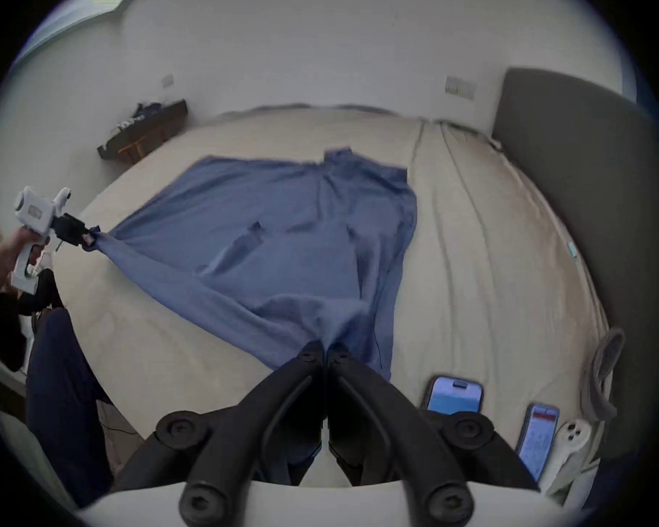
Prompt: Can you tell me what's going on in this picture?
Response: A black gripper in the foreground and a white handheld gripper on the left are both at a blue garment spread on a bed, with two phones lying nearby.

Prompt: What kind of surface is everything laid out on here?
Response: Things are laid out on a bed with a beige cover.

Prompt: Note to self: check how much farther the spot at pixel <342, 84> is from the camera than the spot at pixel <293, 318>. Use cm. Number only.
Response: 69.8

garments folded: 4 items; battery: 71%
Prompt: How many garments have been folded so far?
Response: So far, 4 items have been folded.

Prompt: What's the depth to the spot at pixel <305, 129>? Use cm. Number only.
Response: 70.1

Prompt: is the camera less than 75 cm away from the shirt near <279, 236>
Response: Yep

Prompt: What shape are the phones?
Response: They are rectangular with rounded corners.

